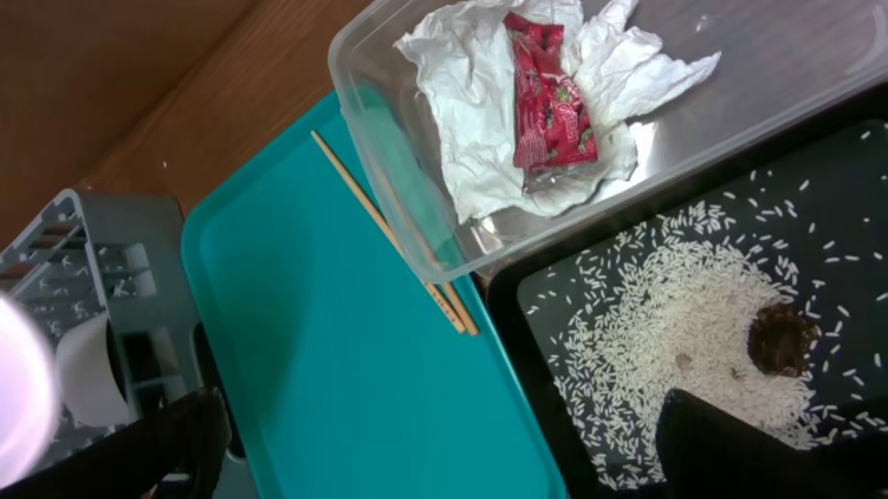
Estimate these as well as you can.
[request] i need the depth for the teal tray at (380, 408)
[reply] 40.1 cm.
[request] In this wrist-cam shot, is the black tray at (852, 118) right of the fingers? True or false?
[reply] True.
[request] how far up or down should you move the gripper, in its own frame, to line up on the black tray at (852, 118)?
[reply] Up by 3.2 cm.
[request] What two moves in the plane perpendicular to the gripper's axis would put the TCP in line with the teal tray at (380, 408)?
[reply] Left by 5.4 cm, down by 22.5 cm.
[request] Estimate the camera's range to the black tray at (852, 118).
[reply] 26.0 cm.
